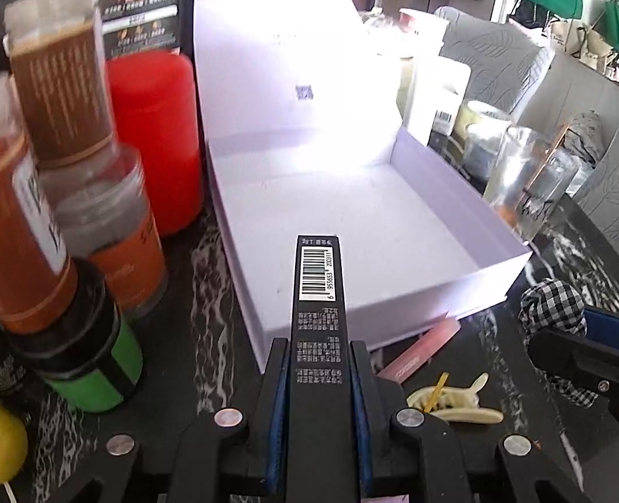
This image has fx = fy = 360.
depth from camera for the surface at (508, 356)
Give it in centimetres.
The surface at (508, 356) sits 24.2 centimetres from the camera.
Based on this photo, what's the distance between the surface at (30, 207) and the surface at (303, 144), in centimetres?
As the crow flies, the surface at (30, 207) to the surface at (303, 144) is 28.3 centimetres.
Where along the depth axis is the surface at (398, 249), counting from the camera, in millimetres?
The camera sees the surface at (398, 249) at a depth of 313 millimetres.
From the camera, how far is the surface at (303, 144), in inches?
In this image, the depth of the surface at (303, 144) is roughly 14.2 inches.
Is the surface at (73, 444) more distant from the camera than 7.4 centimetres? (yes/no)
Yes
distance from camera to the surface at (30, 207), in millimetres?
The range from the camera to the surface at (30, 207) is 117 millimetres.
